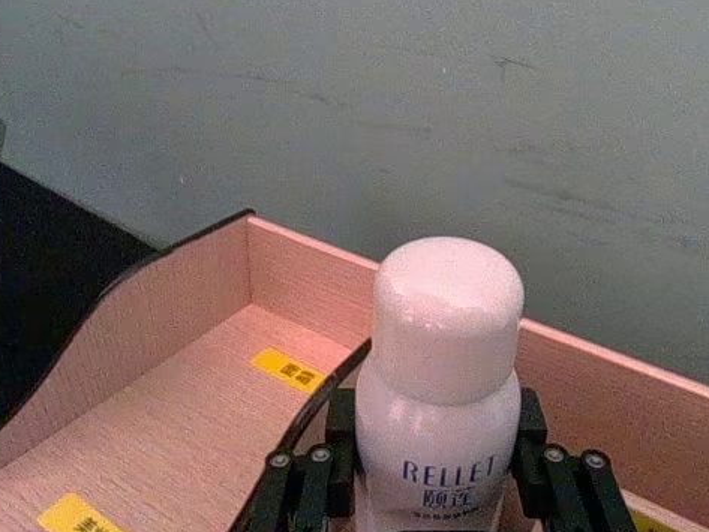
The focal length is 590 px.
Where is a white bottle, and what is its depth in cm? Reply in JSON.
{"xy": [436, 387], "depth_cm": 12.6}
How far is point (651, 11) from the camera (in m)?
0.24
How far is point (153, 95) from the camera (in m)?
0.46
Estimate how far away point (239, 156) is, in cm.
42.9
